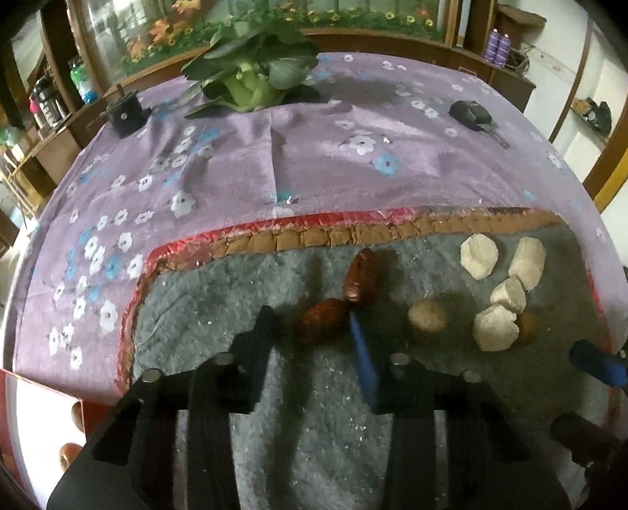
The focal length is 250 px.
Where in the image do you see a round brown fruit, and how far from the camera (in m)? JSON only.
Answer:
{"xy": [426, 318], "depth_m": 0.107}

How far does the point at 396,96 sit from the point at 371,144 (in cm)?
16.3

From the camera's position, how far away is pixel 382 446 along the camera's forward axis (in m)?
0.091

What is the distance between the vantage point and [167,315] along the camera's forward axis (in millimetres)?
124

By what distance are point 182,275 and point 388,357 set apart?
124 millimetres

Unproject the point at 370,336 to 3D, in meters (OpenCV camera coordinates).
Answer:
(0.023, 0.033, 0.093)

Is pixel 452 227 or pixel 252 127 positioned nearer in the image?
pixel 452 227

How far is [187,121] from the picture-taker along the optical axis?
26.0 centimetres

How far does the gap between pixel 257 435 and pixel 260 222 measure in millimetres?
122

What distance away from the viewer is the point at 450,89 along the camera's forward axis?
315 mm

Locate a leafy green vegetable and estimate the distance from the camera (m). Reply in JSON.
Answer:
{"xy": [254, 75], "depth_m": 0.206}

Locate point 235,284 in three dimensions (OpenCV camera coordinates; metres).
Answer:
(-0.045, 0.017, 0.134)

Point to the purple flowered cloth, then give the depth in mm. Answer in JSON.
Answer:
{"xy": [313, 154], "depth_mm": 199}

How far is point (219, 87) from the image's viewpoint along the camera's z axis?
232 mm

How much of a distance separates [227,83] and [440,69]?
1.511ft

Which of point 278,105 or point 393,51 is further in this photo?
point 393,51

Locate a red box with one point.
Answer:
[34,433]

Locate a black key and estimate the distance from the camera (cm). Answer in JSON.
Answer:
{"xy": [470, 113], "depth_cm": 22.6}

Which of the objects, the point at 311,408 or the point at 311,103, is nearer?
the point at 311,408

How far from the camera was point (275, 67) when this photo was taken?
193mm

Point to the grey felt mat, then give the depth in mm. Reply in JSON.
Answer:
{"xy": [313, 433], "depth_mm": 96}

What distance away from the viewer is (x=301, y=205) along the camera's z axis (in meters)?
0.166

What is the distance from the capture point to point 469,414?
50mm
